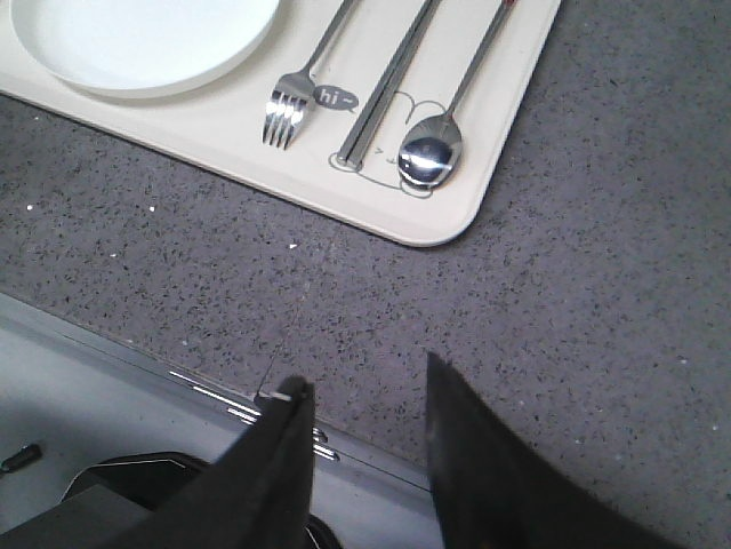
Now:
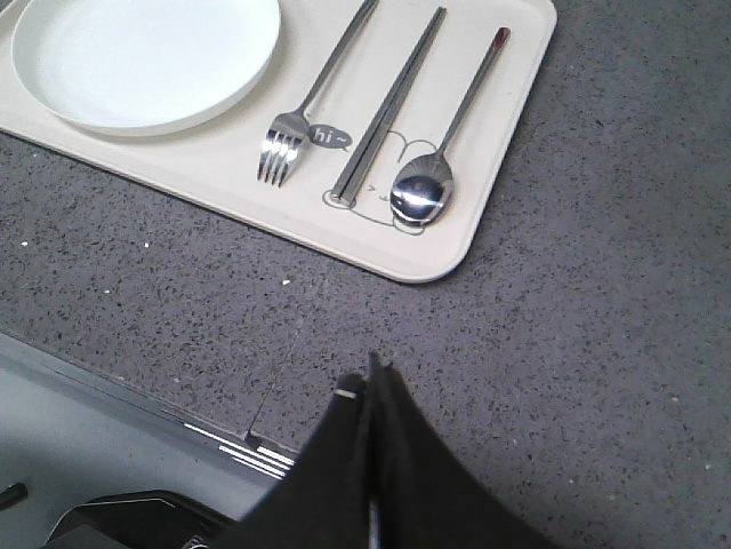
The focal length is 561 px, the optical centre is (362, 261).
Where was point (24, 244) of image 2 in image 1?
[29, 208]
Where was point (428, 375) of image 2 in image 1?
[436, 338]
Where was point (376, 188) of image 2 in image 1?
[383, 150]
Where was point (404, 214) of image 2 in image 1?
[412, 177]
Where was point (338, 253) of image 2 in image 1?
[345, 216]
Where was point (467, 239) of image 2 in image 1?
[476, 202]
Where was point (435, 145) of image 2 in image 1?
[444, 106]
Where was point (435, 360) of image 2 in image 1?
[443, 324]
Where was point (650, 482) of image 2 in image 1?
[656, 443]
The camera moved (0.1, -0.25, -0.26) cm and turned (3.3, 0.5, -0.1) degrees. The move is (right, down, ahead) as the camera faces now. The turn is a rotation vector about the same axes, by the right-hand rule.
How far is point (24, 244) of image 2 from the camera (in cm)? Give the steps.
In image 1: (29, 208)
Lens distortion: small
Without the rotation = (29, 208) rotated by (-3.3, -0.5, 0.1) degrees = (24, 240)
Disparity in y = 240 − 244 = -4 px, too small to triangulate
Depth ≈ 34.0 cm
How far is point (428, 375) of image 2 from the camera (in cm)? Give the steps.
In image 1: (436, 338)
Lens distortion: small
Without the rotation = (436, 338) rotated by (-3.3, -0.5, 0.1) degrees = (432, 371)
Disparity in x = 432 − 428 = 4 px, too small to triangulate
Depth ≈ 30.3 cm
